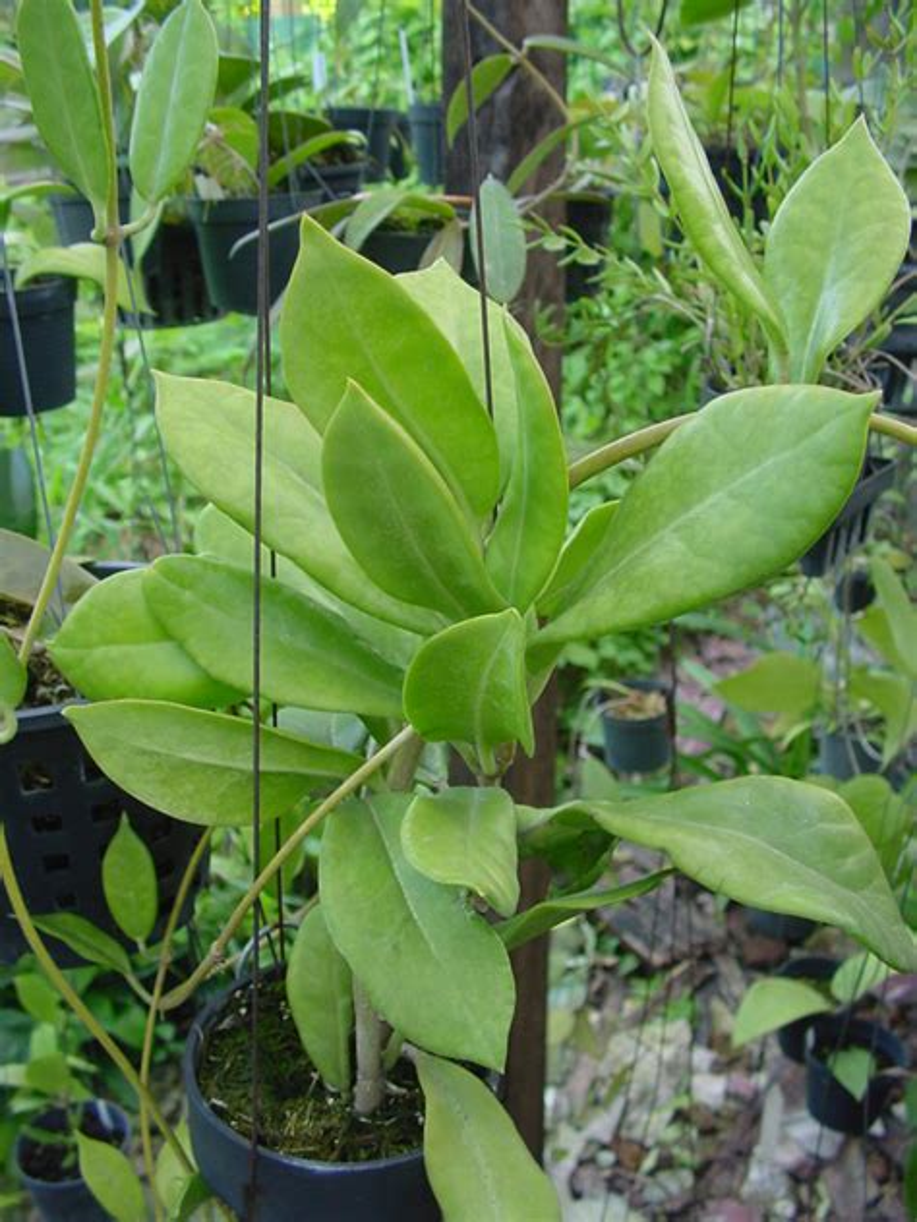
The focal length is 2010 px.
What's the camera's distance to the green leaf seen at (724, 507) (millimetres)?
About 874 mm from the camera.
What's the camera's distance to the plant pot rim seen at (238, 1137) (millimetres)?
About 982 mm from the camera.
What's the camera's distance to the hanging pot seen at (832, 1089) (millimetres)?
About 2062 mm from the camera.
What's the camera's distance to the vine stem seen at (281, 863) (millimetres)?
About 962 mm from the camera.
